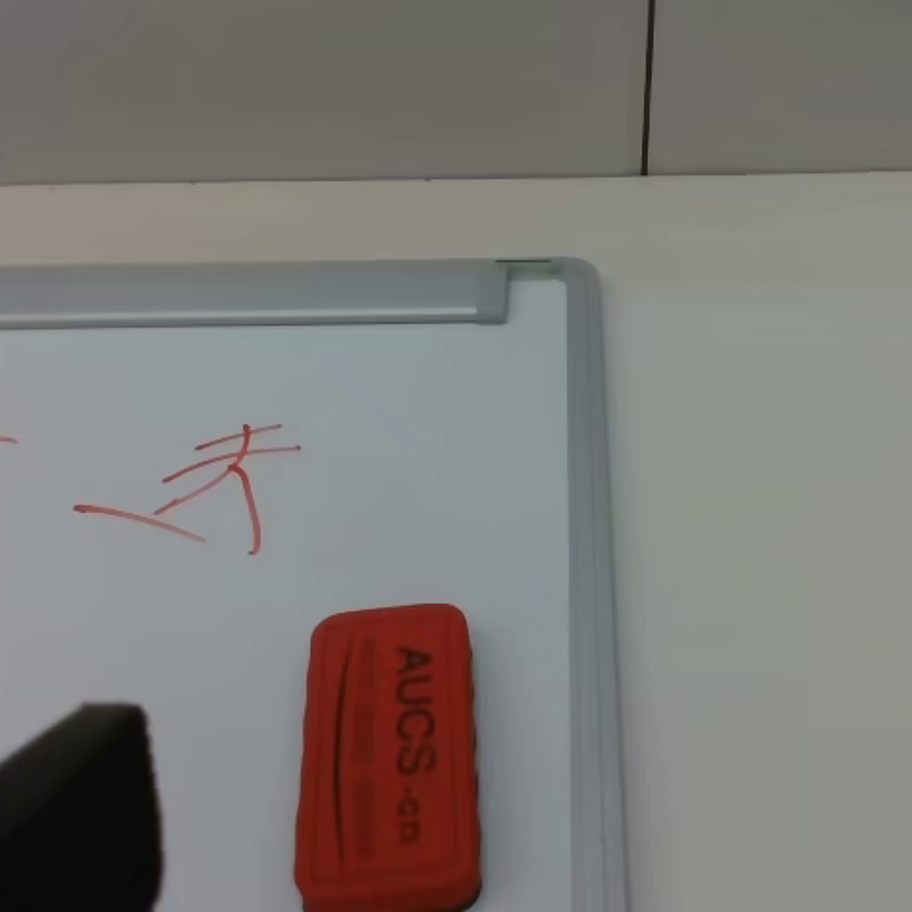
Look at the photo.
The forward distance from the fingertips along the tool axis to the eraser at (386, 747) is 21.8 centimetres.
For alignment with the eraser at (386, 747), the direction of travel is left.
